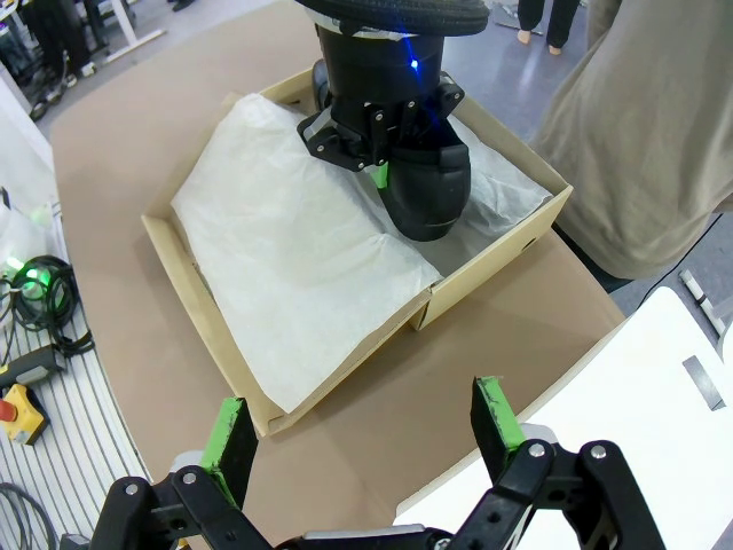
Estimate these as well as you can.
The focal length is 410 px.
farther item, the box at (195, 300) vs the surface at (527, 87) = surface at (527, 87)
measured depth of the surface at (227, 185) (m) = 0.46
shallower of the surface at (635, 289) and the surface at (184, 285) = surface at (184, 285)
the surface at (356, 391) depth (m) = 0.44
